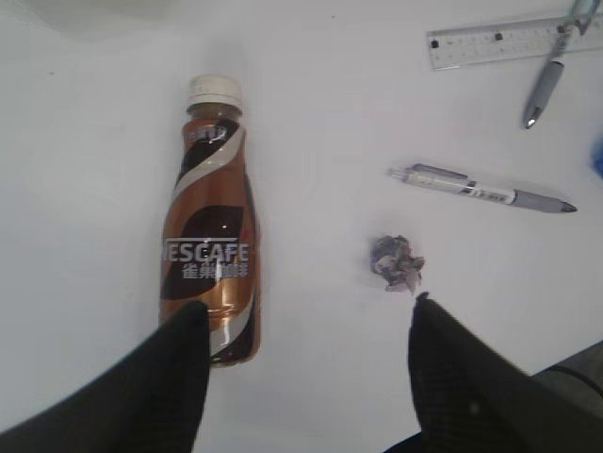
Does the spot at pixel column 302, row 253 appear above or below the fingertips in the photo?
Above.
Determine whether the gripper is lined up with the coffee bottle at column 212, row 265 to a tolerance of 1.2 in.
No.
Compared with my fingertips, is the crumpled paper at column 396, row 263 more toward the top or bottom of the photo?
Top.
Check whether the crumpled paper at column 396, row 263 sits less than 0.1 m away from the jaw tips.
No.
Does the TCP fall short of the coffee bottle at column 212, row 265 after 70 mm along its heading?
Yes.
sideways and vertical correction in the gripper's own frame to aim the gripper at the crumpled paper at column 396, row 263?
Right by 2.3 in, then down by 2.7 in.
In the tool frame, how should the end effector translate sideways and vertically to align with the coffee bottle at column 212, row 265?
Left by 2.0 in, then down by 1.7 in.
